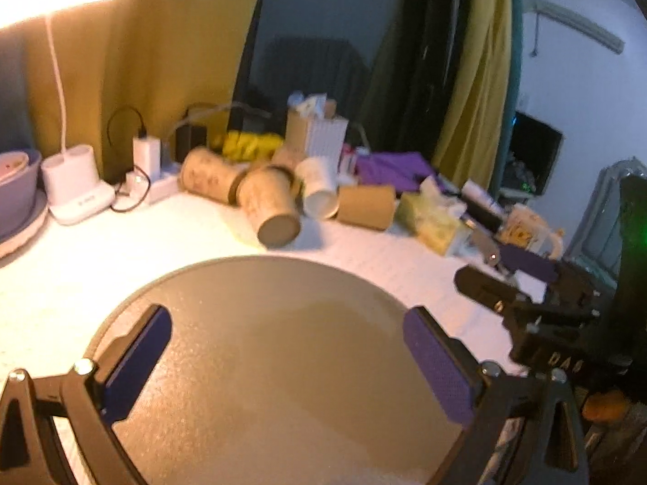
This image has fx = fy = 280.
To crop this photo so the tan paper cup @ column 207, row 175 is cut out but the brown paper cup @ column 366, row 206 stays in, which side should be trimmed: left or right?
Left.
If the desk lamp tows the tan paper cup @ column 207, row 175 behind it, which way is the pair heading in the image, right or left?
Left.
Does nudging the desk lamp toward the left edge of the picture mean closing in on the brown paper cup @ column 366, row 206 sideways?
No.
